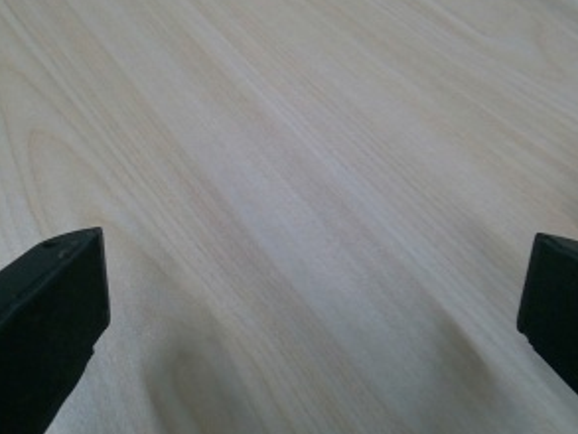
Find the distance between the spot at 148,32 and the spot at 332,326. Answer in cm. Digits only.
13.4

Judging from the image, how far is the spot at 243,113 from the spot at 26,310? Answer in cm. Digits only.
10.4

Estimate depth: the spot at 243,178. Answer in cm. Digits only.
13.5

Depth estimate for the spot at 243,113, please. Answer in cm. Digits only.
14.8

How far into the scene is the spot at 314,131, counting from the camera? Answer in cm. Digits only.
14.5

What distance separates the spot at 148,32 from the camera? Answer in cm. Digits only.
16.8

